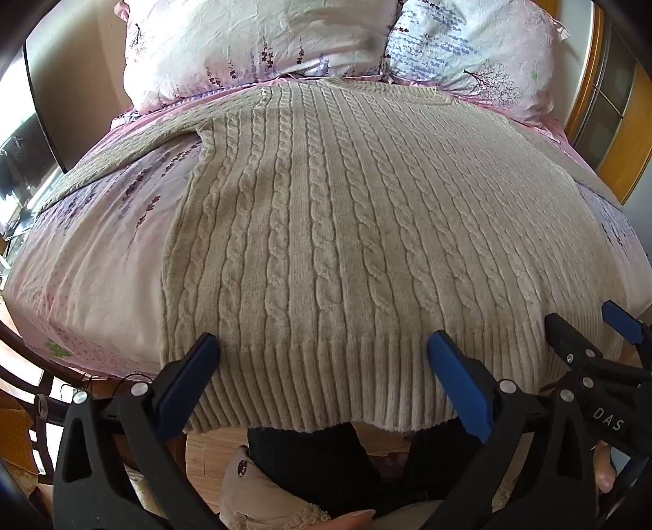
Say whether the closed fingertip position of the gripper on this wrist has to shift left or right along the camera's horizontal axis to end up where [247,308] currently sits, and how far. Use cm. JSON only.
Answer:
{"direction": "left", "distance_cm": 3.7}

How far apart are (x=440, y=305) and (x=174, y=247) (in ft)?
0.512

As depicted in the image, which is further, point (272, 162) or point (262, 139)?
point (262, 139)

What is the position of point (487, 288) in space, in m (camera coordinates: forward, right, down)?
(0.125, 0.097, 0.013)

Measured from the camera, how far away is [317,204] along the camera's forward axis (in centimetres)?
15.4

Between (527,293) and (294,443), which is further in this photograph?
(294,443)

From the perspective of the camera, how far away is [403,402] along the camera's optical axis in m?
0.101

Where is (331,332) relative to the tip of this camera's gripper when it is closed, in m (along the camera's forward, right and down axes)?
(-0.021, 0.003, -0.005)

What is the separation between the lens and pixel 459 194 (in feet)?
0.564

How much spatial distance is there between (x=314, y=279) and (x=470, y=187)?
0.159 m

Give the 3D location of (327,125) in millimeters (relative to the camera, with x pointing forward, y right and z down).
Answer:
(227, 3, -143)

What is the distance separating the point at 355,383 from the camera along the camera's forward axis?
104 mm

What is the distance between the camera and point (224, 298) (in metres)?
0.120

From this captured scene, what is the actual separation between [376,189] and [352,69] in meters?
0.341

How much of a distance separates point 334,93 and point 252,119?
0.474 ft

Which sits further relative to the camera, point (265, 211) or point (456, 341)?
point (265, 211)

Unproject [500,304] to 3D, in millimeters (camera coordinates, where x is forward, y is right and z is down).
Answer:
(120, 103, 22)

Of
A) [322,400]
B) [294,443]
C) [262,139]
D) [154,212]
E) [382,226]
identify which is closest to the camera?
[322,400]

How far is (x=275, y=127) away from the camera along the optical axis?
0.725ft

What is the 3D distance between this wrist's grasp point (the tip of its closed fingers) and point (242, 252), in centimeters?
6.3

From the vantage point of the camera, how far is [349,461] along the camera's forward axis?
9.38 inches

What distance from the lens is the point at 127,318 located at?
0.386 feet

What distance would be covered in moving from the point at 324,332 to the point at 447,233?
0.336 feet

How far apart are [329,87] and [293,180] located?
26.3 centimetres

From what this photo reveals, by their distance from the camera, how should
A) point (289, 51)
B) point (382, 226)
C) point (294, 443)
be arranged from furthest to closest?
point (289, 51), point (294, 443), point (382, 226)

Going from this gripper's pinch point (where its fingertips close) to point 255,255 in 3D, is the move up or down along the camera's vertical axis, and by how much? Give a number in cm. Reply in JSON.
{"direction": "up", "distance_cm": 4.1}

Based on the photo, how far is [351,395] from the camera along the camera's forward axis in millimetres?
104
